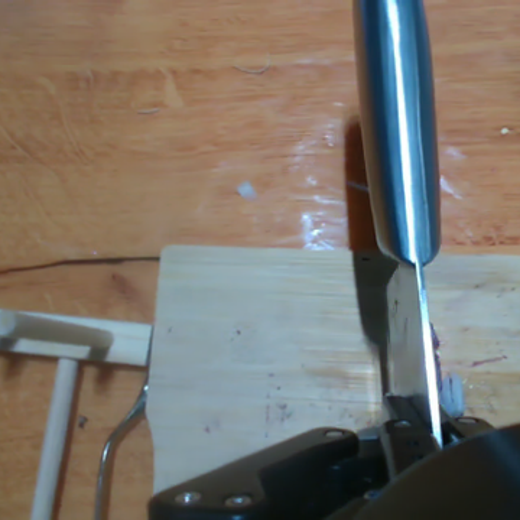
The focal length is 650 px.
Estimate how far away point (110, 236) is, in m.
0.334
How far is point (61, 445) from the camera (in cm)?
30.5
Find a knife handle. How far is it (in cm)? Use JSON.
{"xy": [392, 29], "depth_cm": 18.2}
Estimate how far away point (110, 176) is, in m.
0.341
